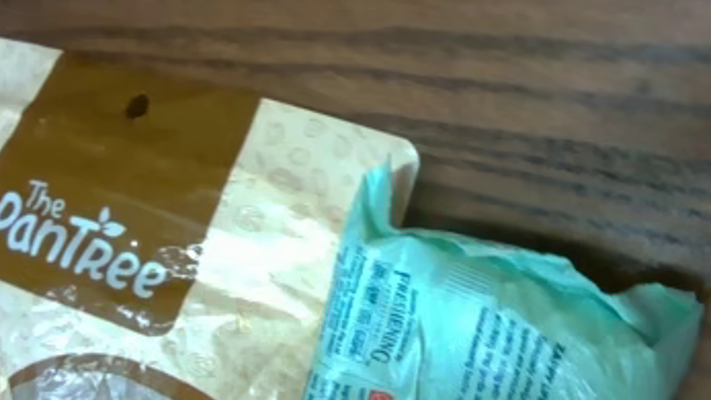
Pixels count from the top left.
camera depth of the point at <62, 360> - 17cm
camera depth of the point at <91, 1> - 22cm
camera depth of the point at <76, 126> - 18cm
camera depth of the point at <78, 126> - 18cm
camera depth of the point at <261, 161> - 17cm
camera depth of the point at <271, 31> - 18cm
